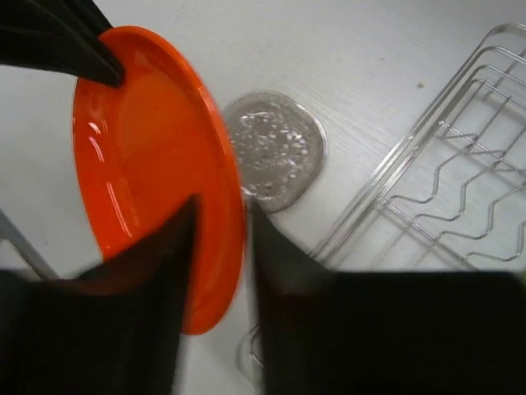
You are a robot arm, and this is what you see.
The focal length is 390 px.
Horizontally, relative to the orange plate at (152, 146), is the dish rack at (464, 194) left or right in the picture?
right
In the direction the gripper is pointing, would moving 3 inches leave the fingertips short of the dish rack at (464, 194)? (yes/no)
yes
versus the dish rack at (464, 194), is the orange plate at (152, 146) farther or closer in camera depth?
closer
